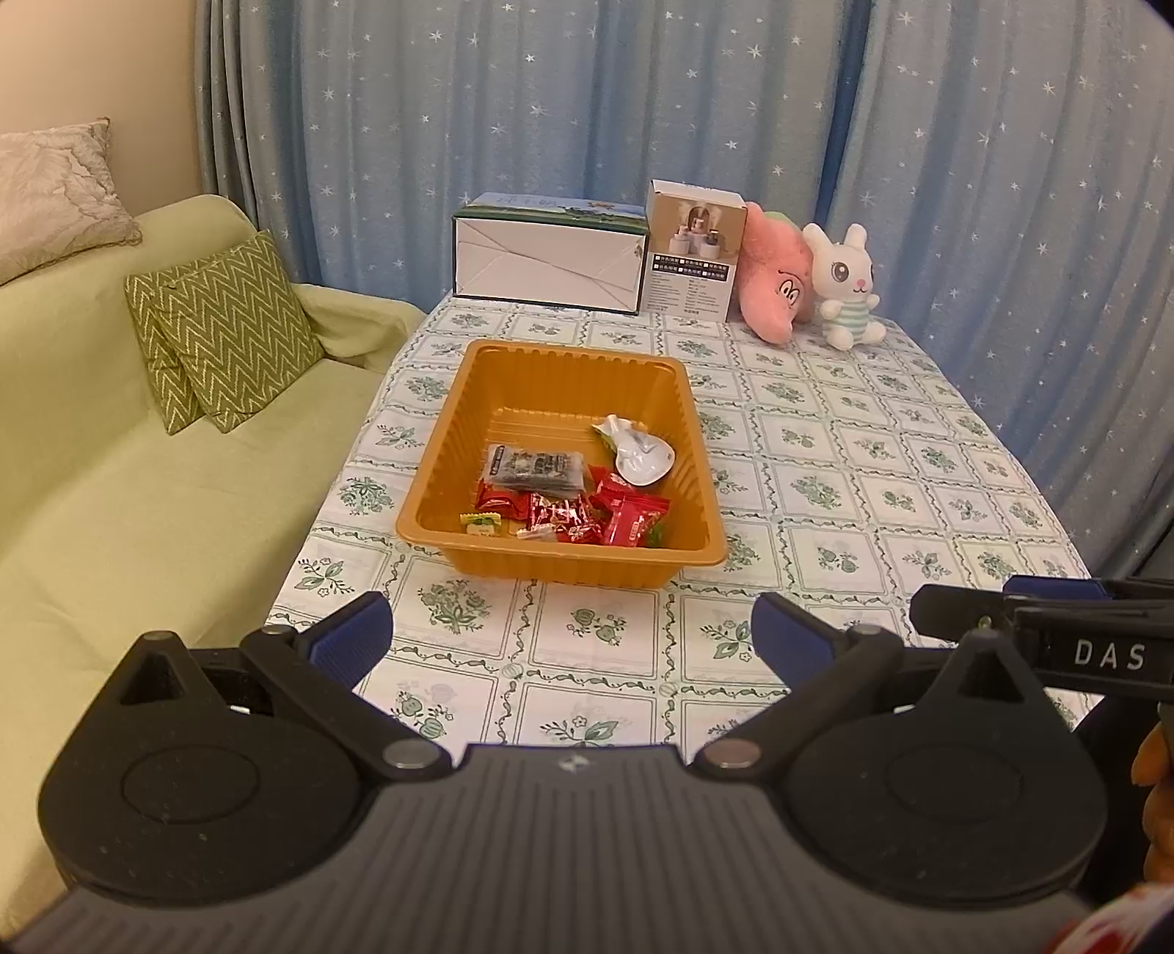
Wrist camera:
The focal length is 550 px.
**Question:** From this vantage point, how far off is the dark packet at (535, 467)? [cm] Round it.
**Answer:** 46 centimeters

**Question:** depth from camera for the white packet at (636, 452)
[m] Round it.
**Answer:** 0.47 meters

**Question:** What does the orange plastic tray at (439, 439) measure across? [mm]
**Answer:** 215 millimeters

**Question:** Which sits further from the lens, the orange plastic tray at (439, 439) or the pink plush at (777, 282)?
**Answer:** The pink plush

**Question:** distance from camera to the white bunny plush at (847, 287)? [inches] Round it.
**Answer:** 28 inches

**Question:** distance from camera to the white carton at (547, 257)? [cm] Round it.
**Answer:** 73 centimeters

